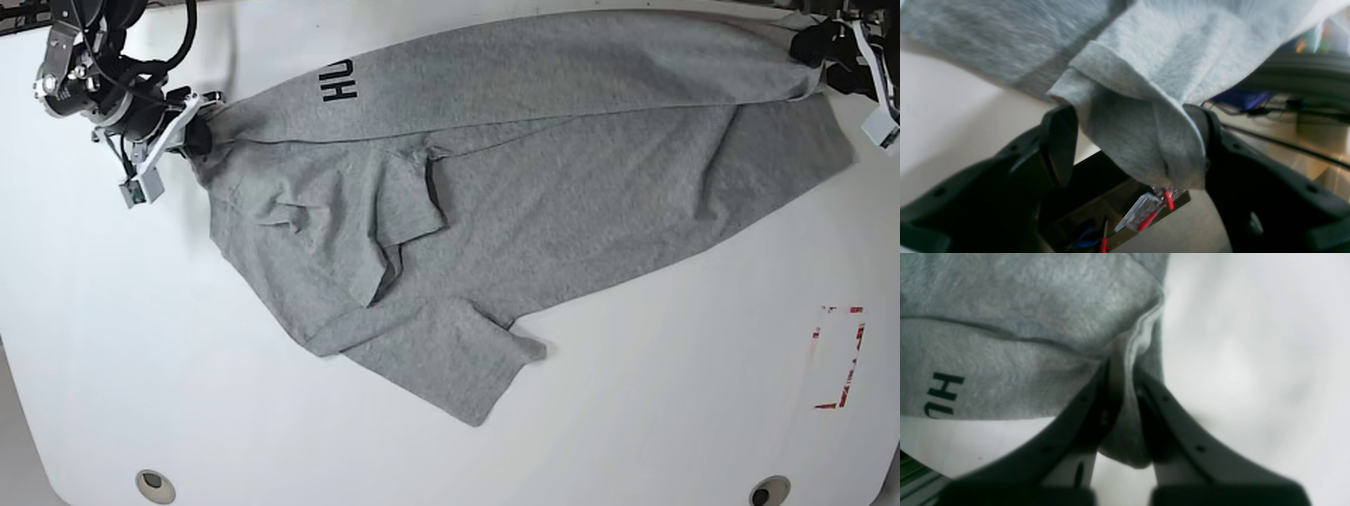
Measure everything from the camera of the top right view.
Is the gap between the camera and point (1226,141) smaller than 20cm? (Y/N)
Y
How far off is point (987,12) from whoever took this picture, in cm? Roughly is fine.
14cm
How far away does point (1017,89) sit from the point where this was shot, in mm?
163mm
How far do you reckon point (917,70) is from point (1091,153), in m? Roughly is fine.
0.15m
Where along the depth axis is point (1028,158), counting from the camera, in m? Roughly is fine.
0.07m
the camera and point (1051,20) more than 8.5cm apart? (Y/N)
Y
